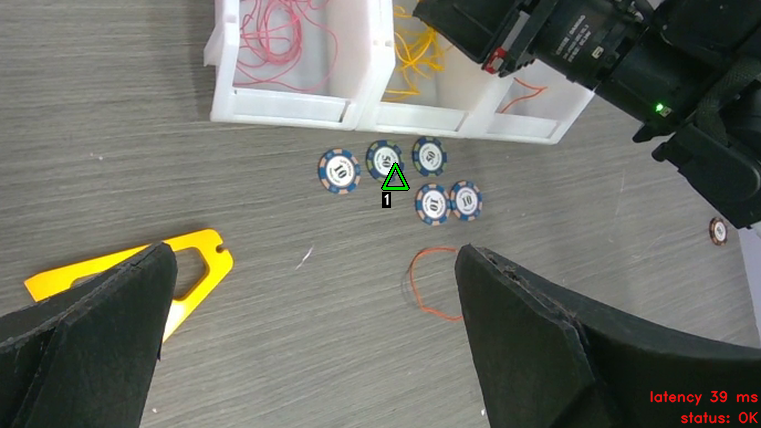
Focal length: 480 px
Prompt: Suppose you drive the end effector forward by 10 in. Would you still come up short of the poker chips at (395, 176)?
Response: no

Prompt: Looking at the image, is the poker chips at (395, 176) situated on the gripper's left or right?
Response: right

